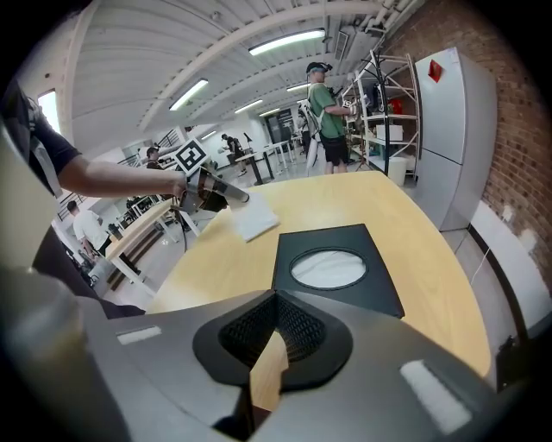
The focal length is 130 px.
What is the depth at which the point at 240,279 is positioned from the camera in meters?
0.22

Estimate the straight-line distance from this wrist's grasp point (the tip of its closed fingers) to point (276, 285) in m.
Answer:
0.05

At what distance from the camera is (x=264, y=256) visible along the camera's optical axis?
0.25 metres

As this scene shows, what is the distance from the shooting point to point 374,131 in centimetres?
186.7

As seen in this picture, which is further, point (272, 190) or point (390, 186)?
point (272, 190)

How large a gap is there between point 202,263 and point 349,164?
354.8 cm

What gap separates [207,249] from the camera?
315mm

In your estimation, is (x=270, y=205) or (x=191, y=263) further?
(x=270, y=205)

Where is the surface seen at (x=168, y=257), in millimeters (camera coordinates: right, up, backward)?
(-1871, -565, -1869)

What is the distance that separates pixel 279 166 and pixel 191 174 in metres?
4.42

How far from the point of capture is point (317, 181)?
45.4 centimetres

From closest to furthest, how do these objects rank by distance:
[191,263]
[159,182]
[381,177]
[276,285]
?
[276,285]
[159,182]
[191,263]
[381,177]

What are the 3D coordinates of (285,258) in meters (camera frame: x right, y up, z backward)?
(0.014, -0.048, -0.186)

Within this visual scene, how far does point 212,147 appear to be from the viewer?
517.7 cm

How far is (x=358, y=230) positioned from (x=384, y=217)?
0.08 m

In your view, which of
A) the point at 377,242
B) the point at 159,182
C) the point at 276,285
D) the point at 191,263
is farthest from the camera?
the point at 191,263

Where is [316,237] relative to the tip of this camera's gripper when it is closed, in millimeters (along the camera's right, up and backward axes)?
(68, 34, -80)

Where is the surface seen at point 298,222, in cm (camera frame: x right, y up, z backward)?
(5.4, 0.7, -29.9)

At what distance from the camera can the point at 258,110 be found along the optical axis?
14.217ft

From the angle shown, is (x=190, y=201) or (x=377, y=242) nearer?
(x=377, y=242)

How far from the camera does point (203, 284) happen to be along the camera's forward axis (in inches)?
8.96

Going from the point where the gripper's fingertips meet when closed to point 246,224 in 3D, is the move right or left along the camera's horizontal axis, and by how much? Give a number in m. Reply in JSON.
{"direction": "left", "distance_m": 0.062}

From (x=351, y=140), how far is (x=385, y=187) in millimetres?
4963

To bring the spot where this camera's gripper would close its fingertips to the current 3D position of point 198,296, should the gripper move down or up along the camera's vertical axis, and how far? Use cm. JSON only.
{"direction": "down", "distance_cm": 8.1}

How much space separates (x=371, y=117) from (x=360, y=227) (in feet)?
9.52

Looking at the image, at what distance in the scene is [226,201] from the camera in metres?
0.32

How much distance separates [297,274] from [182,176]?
298 mm
